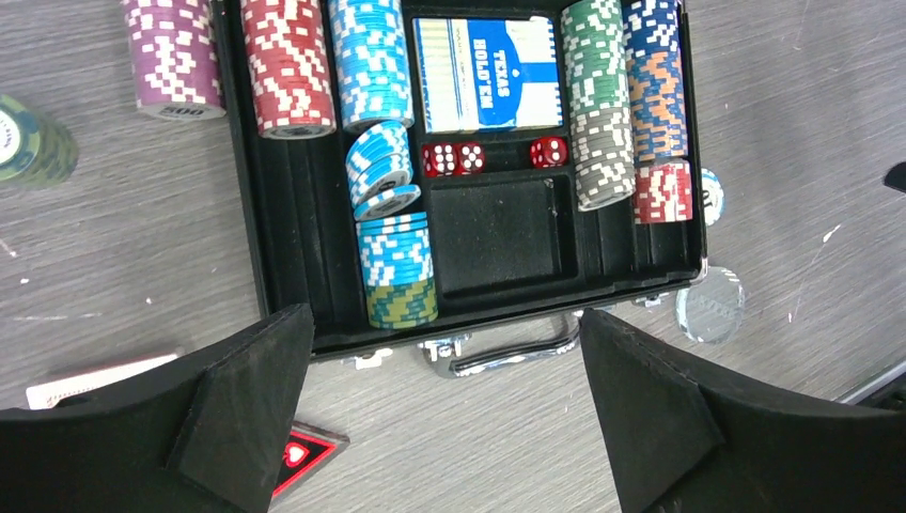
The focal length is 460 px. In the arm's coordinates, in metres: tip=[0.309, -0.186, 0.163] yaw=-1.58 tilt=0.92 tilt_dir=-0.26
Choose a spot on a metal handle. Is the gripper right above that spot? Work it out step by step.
Metal handle: at (451, 366)
Where the gripper would land: (386, 293)
Offset right in the image ~ 0.050 m
Offset up in the image ~ -0.051 m
Image right, in the arm's axes = (cos(yaw), sin(yaw)) = (cos(-1.58), sin(-1.58)) = (-0.009, -1.000)
Image up, in the arm's axes = (-sin(yaw), cos(yaw)) = (1.000, -0.009)
Move = offset right * image right + offset up * image up = 0.050 * (-0.009, -1.000) + (-0.051) * (1.000, -0.009) = (-0.051, -0.050) m
New position = tip + move = (0.309, -0.186) + (-0.051, -0.050) = (0.258, -0.236) m
Distance to move = sqrt((-0.051)**2 + (-0.050)**2) = 0.071 m
Lined up (within 0.02 m)? 0.071 >= 0.02, so no
